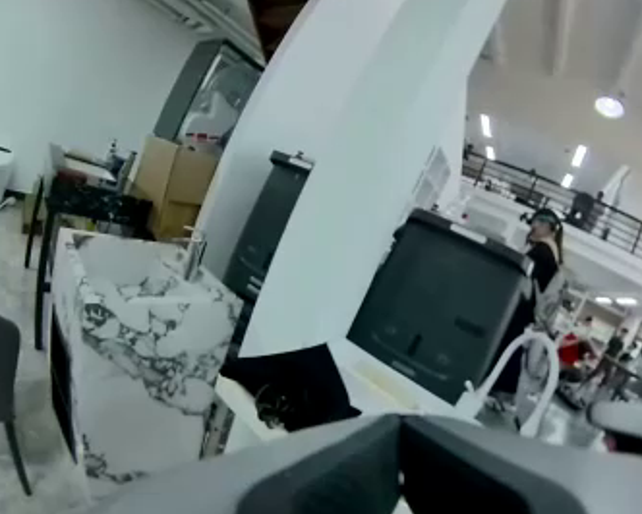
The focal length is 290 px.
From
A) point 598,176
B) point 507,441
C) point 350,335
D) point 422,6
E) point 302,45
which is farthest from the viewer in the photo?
point 598,176

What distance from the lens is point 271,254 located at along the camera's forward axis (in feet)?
4.579

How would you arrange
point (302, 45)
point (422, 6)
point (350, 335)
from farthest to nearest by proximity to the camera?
point (302, 45)
point (350, 335)
point (422, 6)

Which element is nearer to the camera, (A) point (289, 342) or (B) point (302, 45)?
(A) point (289, 342)

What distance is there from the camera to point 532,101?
14.683 feet

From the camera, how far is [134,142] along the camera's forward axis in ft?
10.232

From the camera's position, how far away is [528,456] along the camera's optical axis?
0.186 ft

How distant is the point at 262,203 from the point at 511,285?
1.183 metres

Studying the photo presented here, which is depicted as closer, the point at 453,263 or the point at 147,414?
the point at 147,414

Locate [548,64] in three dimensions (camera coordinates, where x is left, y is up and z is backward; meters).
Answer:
(-3.856, 3.630, -3.709)

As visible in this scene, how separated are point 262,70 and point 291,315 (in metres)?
2.298

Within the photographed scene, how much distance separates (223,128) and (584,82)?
19.301 ft

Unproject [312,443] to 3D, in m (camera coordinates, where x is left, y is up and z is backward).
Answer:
(0.005, -0.061, -0.086)

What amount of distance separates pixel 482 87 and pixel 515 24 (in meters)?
1.555

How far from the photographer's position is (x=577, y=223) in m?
4.569

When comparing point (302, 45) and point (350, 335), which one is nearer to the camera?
point (350, 335)

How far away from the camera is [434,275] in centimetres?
101.7

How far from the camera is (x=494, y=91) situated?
15.999 ft

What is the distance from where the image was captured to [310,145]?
70.56 inches

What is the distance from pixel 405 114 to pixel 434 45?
0.242 m

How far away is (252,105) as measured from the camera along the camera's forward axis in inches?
57.92

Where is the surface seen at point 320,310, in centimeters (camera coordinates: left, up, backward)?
(0.5, -14.6, -80.2)

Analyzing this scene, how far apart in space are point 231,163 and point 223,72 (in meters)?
1.113
